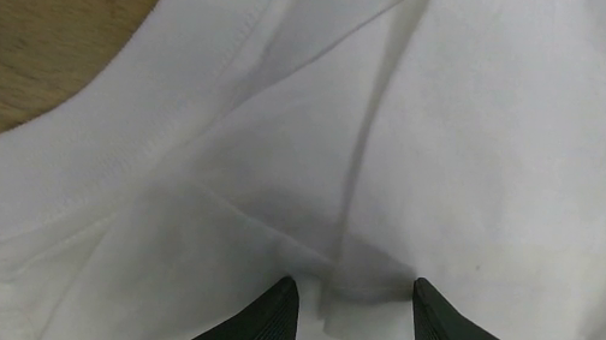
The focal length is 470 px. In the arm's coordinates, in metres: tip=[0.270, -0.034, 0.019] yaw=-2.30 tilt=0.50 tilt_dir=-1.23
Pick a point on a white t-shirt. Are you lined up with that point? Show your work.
White t-shirt: at (511, 125)
Spot straight below the gripper: (348, 279)
Error right in the image ≈ 0.053 m
Error up in the image ≈ 0.047 m
Image right, in the arm's axes = (cos(yaw), sin(yaw)) = (cos(-2.30), sin(-2.30)) = (-0.666, -0.746)
Image up, in the arm's axes = (-sin(yaw), cos(yaw)) = (0.746, -0.666)
Move = error right · image right + error up · image up = 0.053 · (-0.666, -0.746) + 0.047 · (0.746, -0.666) = (0.000, -0.071) m
New position = tip + move = (0.270, -0.034) + (0.000, -0.071) = (0.270, -0.105) m
Distance to move = √(0.000² + (-0.071)²) = 0.071 m
Lined up (within 0.02 m)? 0.071 ≥ 0.02, so no
